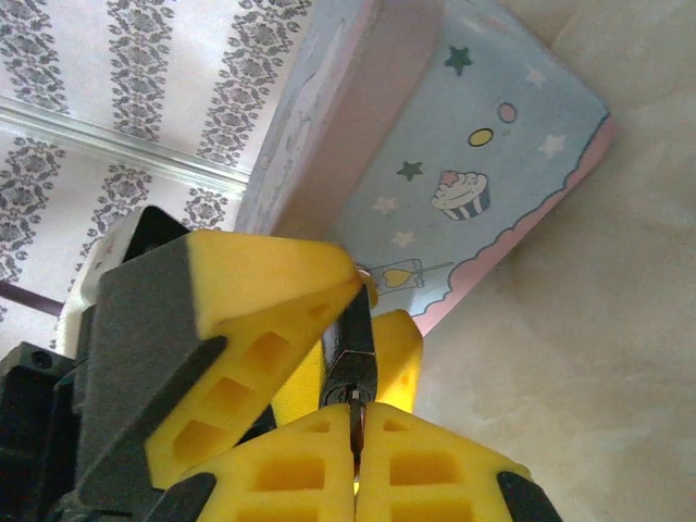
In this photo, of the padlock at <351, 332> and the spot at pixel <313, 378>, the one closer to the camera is the padlock at <351, 332>.
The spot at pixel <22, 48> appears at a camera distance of 557 mm.
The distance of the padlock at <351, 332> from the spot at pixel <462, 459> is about 42 mm.
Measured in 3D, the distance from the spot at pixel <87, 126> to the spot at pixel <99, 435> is 768 mm.
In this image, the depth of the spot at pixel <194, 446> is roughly 90 mm.
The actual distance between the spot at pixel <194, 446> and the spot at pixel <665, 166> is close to 133 mm.
